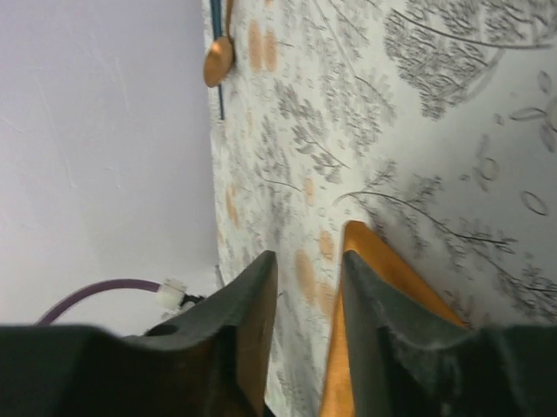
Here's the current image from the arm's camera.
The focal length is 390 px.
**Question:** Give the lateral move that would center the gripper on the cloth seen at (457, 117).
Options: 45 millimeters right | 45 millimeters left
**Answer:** 45 millimeters right

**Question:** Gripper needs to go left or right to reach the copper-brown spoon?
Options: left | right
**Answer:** left

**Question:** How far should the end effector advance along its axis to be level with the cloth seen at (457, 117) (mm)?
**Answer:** 14 millimeters.

